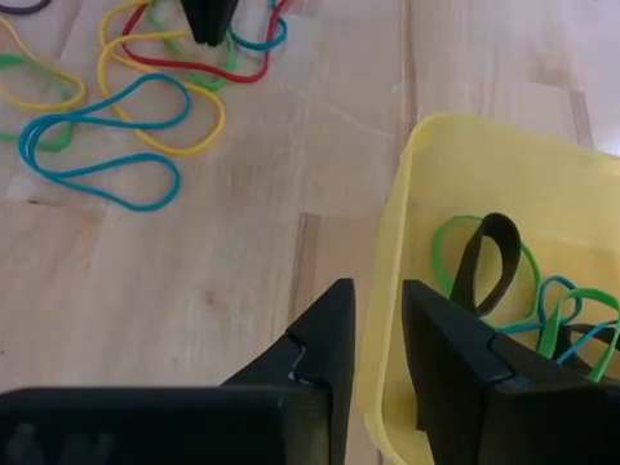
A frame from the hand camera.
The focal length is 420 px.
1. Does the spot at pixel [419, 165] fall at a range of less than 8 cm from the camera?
no
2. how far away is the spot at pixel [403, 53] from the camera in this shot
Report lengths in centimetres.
about 25.2 cm
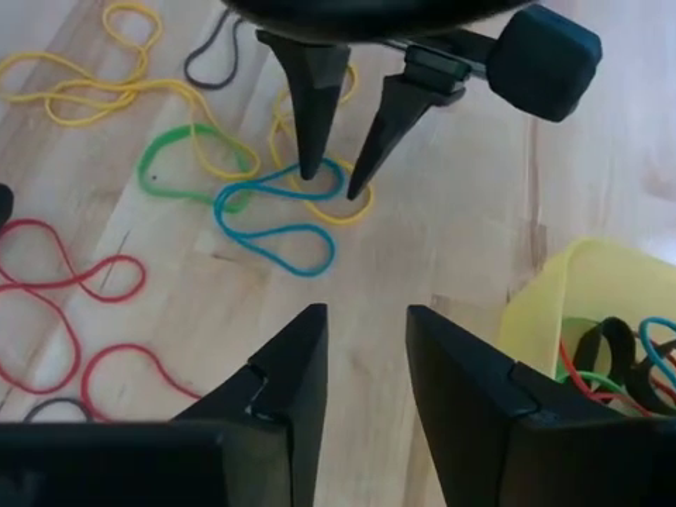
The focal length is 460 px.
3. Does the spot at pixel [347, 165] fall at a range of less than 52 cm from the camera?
yes
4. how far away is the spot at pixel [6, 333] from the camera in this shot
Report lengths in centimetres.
about 20.8 cm
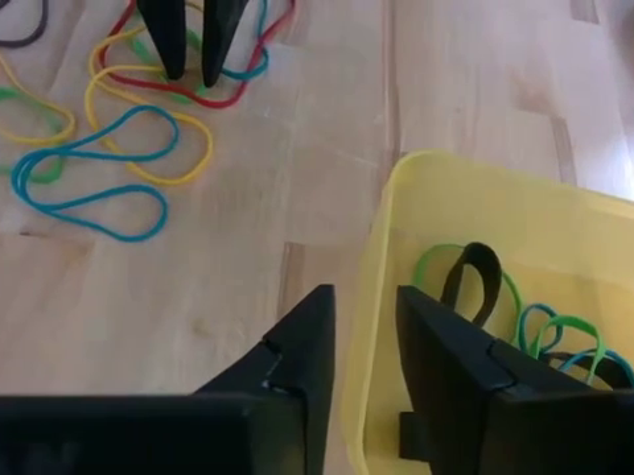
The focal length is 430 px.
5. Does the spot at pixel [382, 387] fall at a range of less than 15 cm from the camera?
no
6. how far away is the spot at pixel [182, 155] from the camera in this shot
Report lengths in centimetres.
about 22.6 cm
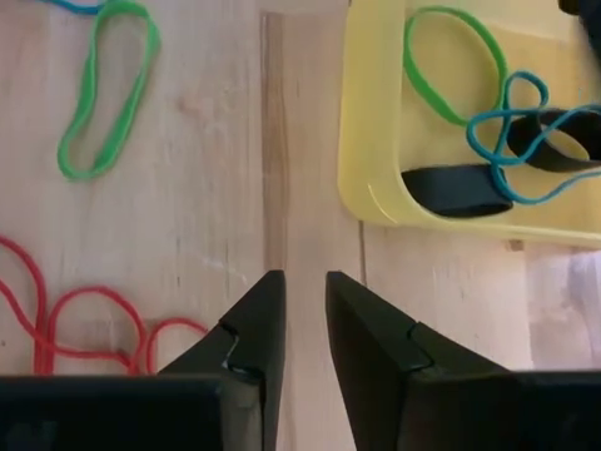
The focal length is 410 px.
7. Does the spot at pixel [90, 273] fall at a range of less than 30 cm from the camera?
yes
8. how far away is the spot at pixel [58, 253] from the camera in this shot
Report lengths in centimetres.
about 15.1 cm
